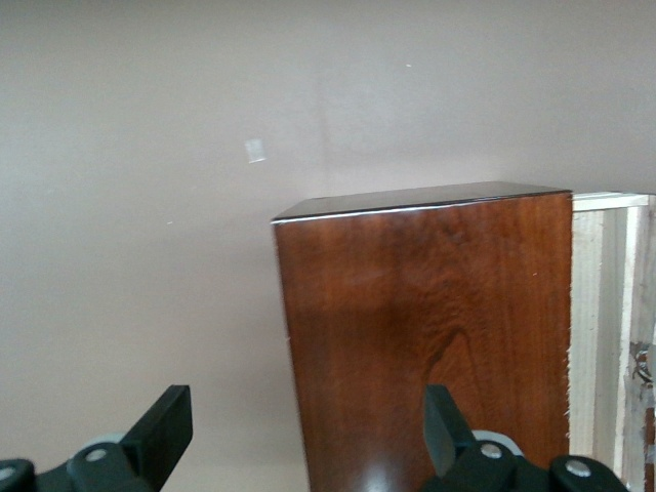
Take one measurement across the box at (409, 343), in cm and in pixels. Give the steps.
Physical span: about 25.2 cm
Edges: (290, 348), (569, 338)
Apparent span = sqrt((569 - 290)^2 + (348 - 338)^2) = 279 px
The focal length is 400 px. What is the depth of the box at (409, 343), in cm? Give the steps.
Depth = focal length * physical span / apparent span = 400 * 25.2 / 279 = 36.1 cm
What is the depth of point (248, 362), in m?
0.613
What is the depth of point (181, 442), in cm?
14.4
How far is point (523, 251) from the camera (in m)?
0.339
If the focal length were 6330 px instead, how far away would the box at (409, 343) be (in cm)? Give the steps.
Depth = focal length * physical span / apparent span = 6330 * 25.2 / 279 = 571.7 cm
